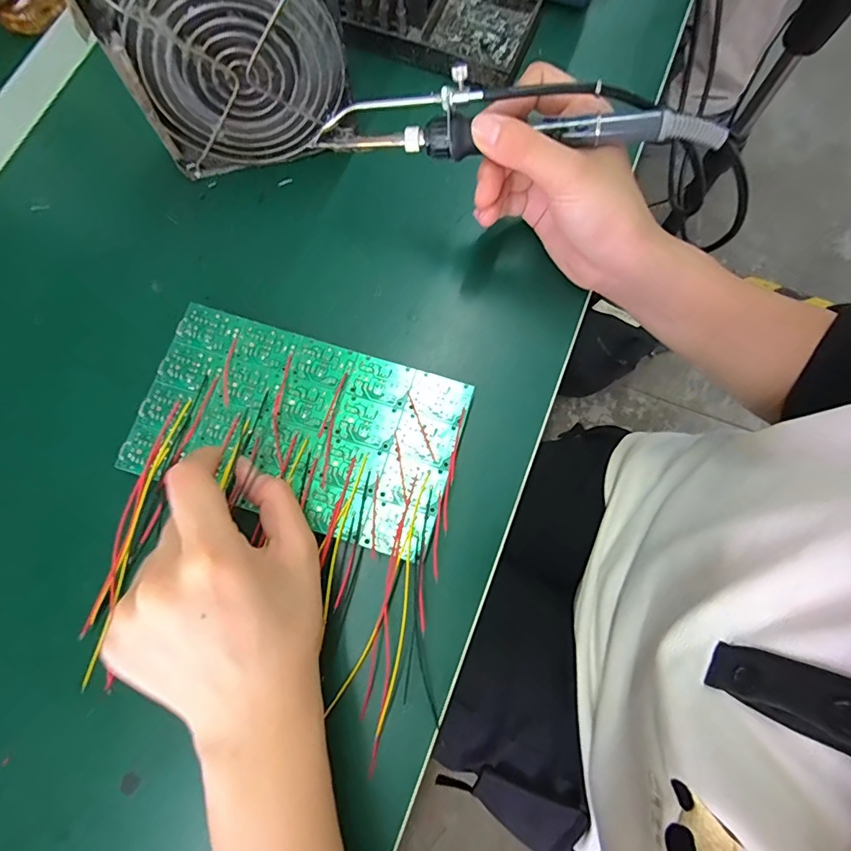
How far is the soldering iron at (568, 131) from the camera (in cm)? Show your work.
Edge pixels: (321, 126), (727, 129)
Actual size across the view ≈ 20.5 cm
Size in pixels = √((727 - 321)² + (129 - 126)²) = 406 px
Focal length ≈ 470 px
Distance from the camera = focal length × actual size / size in pixels = 470 × 20.5 / 406 = 23.7 cm
